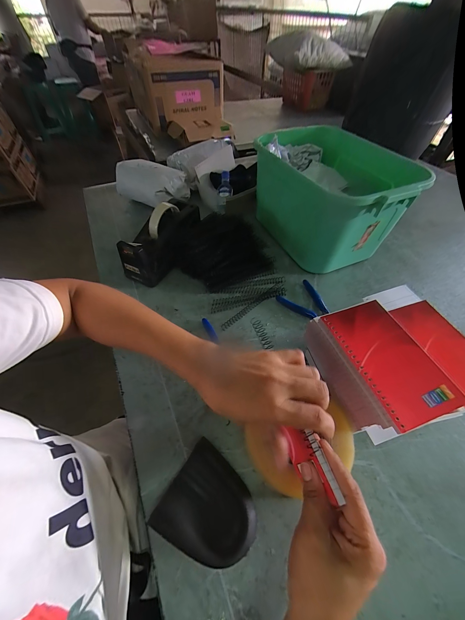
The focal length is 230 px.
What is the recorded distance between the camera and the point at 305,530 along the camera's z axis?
18.3 cm

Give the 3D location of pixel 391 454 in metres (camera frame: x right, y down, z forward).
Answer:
(0.217, 0.197, 0.313)

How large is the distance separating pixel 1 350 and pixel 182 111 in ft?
5.563

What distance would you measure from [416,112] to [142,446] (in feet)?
3.977

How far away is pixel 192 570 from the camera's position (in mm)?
248

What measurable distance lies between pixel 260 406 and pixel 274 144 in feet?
1.899

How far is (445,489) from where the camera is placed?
290mm

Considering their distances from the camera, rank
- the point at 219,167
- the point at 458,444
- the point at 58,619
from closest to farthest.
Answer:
the point at 58,619
the point at 458,444
the point at 219,167

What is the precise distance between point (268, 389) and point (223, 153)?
2.353 feet

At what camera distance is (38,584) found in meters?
0.152

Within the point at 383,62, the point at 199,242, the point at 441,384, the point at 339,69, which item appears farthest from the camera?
the point at 339,69

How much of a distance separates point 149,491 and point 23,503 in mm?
166

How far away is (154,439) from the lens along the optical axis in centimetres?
32.2

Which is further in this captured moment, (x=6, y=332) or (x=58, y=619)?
(x=6, y=332)

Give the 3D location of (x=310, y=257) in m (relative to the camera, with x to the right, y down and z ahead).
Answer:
(0.172, -0.116, 0.505)

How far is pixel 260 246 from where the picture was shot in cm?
53.0

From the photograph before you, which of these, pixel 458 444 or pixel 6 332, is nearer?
pixel 6 332

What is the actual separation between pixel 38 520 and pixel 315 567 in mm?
201

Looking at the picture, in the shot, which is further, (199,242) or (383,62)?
(383,62)

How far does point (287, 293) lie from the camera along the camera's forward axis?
1.582ft

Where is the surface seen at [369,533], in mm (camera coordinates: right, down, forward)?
(102, 167, 171)

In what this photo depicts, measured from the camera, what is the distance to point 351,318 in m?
0.271

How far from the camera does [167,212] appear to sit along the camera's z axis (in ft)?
1.574
